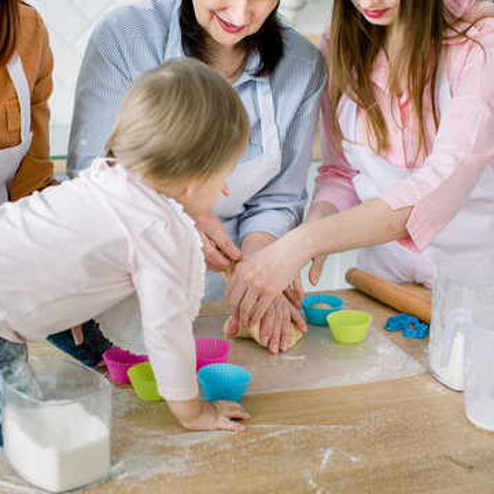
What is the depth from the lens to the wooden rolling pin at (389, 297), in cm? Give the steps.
Opposite edges: (345, 274), (431, 308)
True span across the view ≈ 18.2 cm
Span in the image = sqrt((431 - 345)^2 + (308 - 274)^2) = 92 px
Focal length ≈ 720 px
Depth = focal length * true span / span in the image = 720 * 18.2 / 92 = 142.4 cm
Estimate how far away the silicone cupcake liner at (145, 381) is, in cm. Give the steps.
Opposite edges: (136, 364), (151, 401)
True span across the view ≈ 5.8 cm
Span in the image = sqrt((151 - 136)^2 + (401 - 364)^2) = 40 px
Depth = focal length * true span / span in the image = 720 * 5.8 / 40 = 104.4 cm
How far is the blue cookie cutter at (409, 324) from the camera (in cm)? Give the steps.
Opposite edges: (386, 319), (428, 333)
True span across the view ≈ 8.1 cm
Span in the image = sqrt((428 - 386)^2 + (333 - 319)^2) = 44 px
Depth = focal length * true span / span in the image = 720 * 8.1 / 44 = 132.5 cm
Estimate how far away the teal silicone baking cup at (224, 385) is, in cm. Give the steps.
Opposite edges: (197, 378), (251, 378)
True span across the view ≈ 7.9 cm
Span in the image = 251 - 197 = 54 px
Depth = focal length * true span / span in the image = 720 * 7.9 / 54 = 105.3 cm
